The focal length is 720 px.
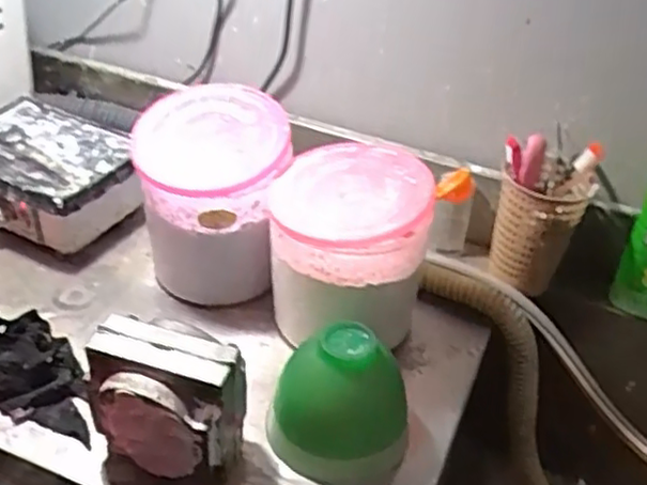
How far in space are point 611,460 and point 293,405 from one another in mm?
556

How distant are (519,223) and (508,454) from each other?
292 mm

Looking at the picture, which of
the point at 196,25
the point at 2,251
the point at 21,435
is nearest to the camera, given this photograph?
the point at 21,435

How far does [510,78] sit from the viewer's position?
0.683m

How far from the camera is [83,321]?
75.8 cm

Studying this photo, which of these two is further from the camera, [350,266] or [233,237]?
[233,237]

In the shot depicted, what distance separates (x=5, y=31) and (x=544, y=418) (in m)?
0.830

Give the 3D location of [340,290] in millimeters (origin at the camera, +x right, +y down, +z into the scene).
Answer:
(16, 44, 664)

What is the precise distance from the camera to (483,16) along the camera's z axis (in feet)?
1.648

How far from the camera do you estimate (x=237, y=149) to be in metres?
0.708

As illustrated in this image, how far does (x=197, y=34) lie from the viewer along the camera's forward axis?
932 millimetres

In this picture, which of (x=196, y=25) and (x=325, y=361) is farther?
(x=196, y=25)

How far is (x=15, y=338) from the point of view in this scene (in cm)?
66.2

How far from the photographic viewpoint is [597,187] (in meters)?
0.761

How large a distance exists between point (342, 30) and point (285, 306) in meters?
0.311

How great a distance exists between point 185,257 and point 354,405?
0.251 metres

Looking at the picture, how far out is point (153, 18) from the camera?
967 millimetres

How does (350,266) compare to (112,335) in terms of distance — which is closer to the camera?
(112,335)

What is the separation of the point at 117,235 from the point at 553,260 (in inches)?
19.15

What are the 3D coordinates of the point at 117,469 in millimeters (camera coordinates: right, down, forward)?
(-172, 189, 609)

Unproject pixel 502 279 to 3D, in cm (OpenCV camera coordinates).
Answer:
(20.8, 4.3, 83.6)

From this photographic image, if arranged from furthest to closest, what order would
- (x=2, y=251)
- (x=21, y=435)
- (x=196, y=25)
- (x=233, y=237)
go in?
1. (x=196, y=25)
2. (x=2, y=251)
3. (x=233, y=237)
4. (x=21, y=435)

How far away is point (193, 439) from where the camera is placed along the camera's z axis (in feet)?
1.790
